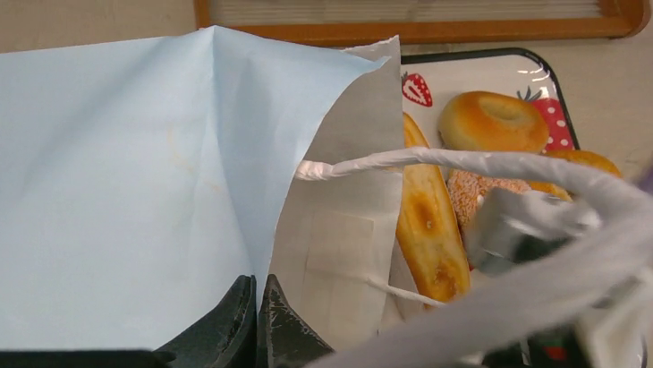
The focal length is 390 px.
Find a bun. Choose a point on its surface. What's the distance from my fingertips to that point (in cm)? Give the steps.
Where the fingertips would meet: pixel (260, 281), depth ~ 14.8 cm
Bun: pixel (490, 121), depth ~ 33.9 cm
Forward = object depth - fingertip depth = 33.9 - 14.8 = 19.1 cm
Right of the fingertips ~ 19.5 cm
Down from the fingertips ~ -11.0 cm
Distance = sqrt(forward**2 + right**2 + down**2) = sqrt(19.1**2 + 19.5**2 + (-11.0)**2) = 29.4 cm
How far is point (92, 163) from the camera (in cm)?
28.0
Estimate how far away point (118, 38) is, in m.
0.359
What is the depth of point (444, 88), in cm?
39.6
